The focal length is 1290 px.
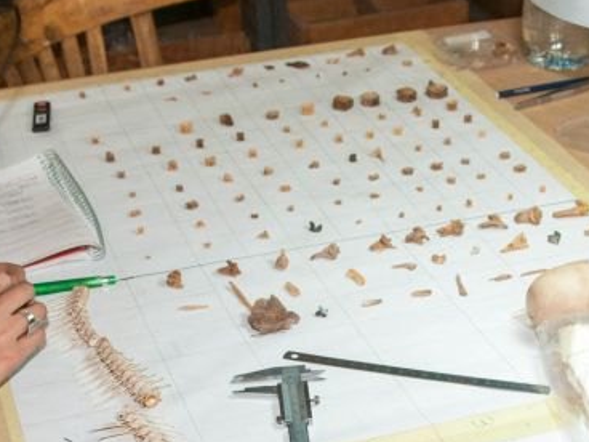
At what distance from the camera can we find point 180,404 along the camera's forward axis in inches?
52.6

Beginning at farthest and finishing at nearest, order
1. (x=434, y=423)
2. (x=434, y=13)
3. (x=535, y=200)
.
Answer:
(x=434, y=13), (x=535, y=200), (x=434, y=423)

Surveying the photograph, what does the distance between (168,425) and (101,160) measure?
687 mm

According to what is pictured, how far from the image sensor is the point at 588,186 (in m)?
1.74

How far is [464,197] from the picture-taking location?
1.74m

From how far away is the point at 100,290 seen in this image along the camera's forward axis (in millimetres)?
1559

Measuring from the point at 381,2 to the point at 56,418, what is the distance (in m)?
2.09

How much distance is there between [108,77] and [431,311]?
0.91 m

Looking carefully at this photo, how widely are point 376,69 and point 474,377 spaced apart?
904 mm

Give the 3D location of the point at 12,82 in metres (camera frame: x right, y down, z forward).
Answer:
(-0.57, -0.28, 2.57)

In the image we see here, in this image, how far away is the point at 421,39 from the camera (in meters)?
2.26

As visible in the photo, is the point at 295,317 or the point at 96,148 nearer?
the point at 295,317

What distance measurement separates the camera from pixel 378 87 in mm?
2091

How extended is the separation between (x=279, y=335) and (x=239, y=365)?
74 millimetres

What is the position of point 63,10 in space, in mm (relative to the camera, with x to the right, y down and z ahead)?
(-408, -371, 2263)

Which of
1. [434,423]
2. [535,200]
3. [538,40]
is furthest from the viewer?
[538,40]

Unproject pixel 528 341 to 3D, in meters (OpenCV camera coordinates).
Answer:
(0.26, 0.13, 1.42)

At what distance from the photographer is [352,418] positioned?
1303mm

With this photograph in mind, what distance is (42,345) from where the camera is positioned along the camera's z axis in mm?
1431

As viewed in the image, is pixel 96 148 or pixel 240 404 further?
pixel 96 148

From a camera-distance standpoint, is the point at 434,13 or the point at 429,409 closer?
the point at 429,409

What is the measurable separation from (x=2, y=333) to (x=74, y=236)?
0.34 m

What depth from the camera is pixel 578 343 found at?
132 centimetres
